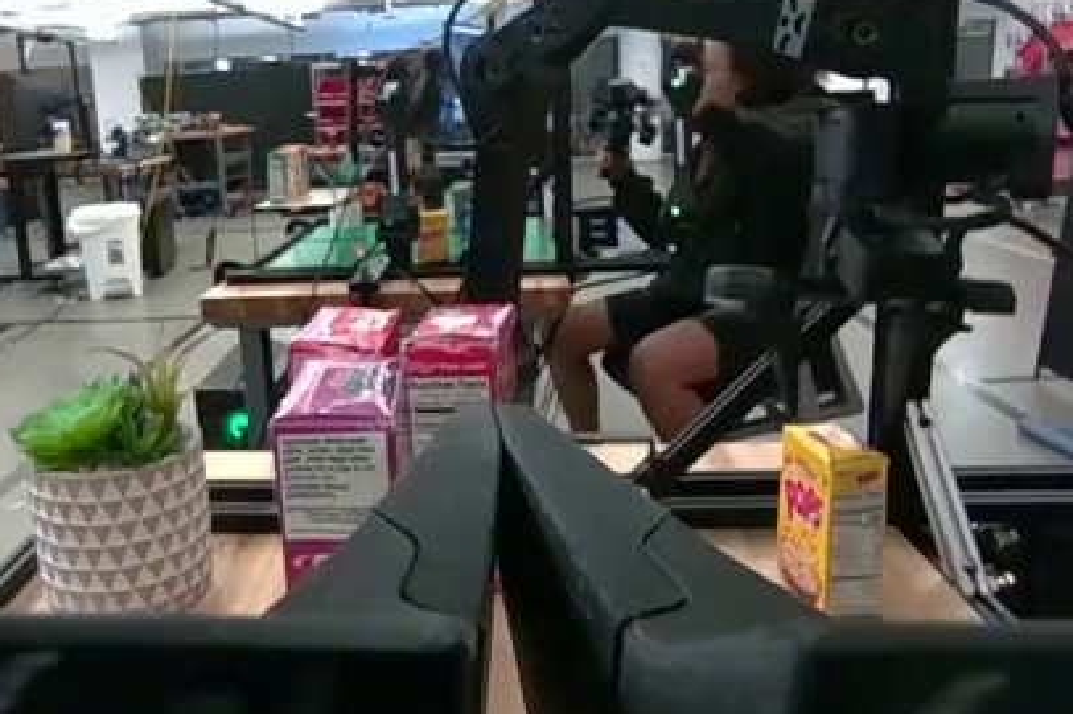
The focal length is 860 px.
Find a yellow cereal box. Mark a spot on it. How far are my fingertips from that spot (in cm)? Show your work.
Where the fingertips would meet: pixel (502, 447), depth ≈ 11.0 cm
Yellow cereal box: pixel (831, 514), depth ≈ 58.2 cm
Forward = object depth - fingertip depth = 58.2 - 11.0 = 47.2 cm
Right of the fingertips ≈ 26.9 cm
Down from the fingertips ≈ 12.9 cm
Distance = √(forward² + right² + down²) = √(47.2² + 26.9² + 12.9²) = 55.8 cm
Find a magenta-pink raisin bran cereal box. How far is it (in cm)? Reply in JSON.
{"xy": [339, 424], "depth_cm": 29.1}
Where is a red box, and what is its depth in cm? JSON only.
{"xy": [461, 353], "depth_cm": 37.8}
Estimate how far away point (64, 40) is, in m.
5.414
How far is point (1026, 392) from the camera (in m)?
3.277
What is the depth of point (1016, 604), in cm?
72.9
